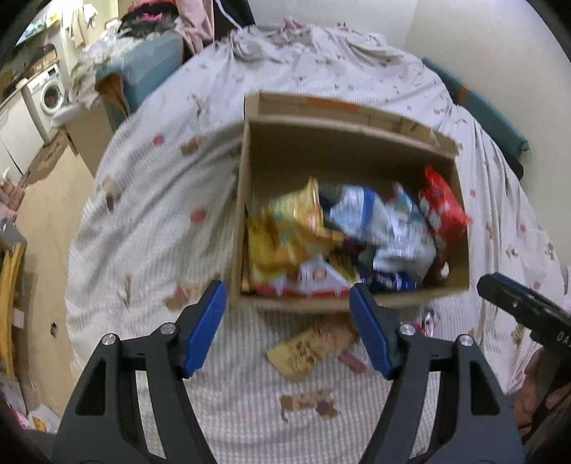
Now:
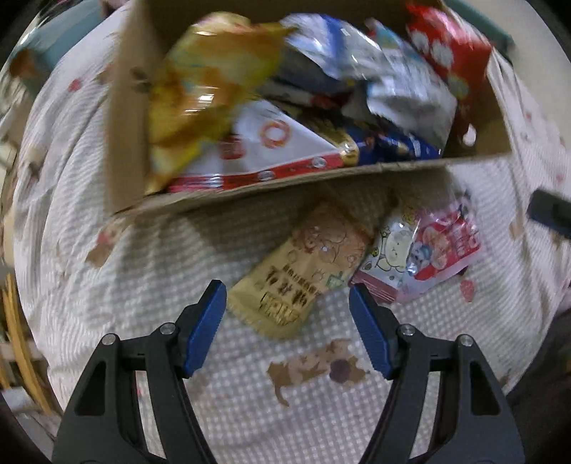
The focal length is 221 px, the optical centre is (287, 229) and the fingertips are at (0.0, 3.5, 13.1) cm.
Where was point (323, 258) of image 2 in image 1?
[327, 340]
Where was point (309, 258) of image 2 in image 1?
[319, 339]
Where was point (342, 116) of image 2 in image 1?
[358, 260]
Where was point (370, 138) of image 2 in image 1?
[370, 276]
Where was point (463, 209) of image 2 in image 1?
[425, 322]
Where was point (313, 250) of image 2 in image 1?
[322, 334]
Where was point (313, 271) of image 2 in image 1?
[320, 346]
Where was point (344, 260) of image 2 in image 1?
[339, 343]
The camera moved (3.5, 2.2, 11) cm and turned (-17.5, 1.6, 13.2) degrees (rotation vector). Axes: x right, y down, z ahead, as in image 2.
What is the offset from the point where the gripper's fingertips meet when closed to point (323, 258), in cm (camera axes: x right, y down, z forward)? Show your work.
Same point in image 1: (327, 340)
Lens distortion: too large to triangulate
Estimated depth ≈ 14.1 cm
Right of the camera = (x - centre x) * depth / focal length = (323 - 287) * 14.1 / 221 = 2.3 cm
Down from the camera = (y - centre y) * depth / focal length = (258 - 229) * 14.1 / 221 = 1.9 cm
From the fingertips = (right, down, depth) - fingertips = (2.3, 1.9, 14.1) - (0.0, 3.5, 13.1) = (2.3, -1.6, 1.0) cm
Between the fingers? maybe
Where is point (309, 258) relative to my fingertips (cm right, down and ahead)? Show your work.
Same point in image 1: (319, 339)
Lens distortion: too large to triangulate
Estimated depth ≈ 13.8 cm
Right of the camera = (x - centre x) * depth / focal length = (309 - 287) * 13.8 / 221 = 1.4 cm
Down from the camera = (y - centre y) * depth / focal length = (258 - 229) * 13.8 / 221 = 1.8 cm
From the fingertips = (right, down, depth) - fingertips = (1.4, 1.8, 13.8) - (0.0, 3.5, 13.1) = (1.4, -1.7, 0.7) cm
Between the fingers? maybe
